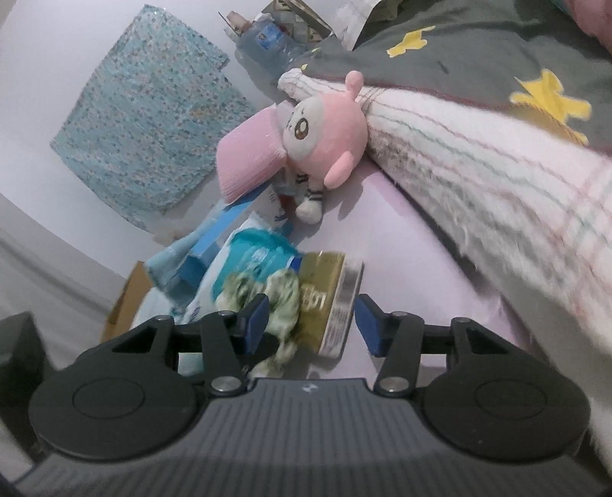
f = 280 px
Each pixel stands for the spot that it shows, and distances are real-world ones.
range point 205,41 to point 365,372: 193.9 cm
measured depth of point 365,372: 16.7 cm
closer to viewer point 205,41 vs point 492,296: Point 492,296
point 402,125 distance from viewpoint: 20.7 cm
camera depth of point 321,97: 24.1 cm
